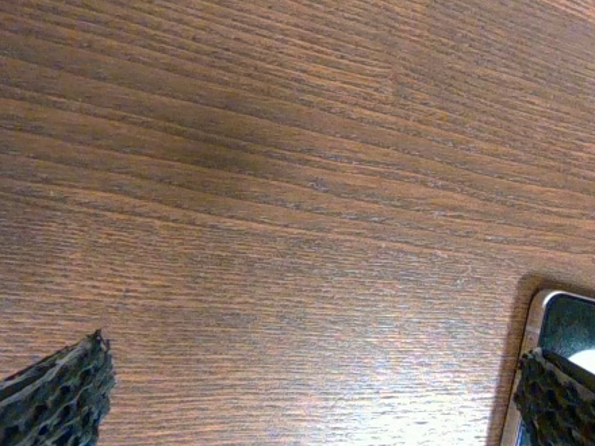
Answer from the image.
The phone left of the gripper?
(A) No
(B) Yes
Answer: A
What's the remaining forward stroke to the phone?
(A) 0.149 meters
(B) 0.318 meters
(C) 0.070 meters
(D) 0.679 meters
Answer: C
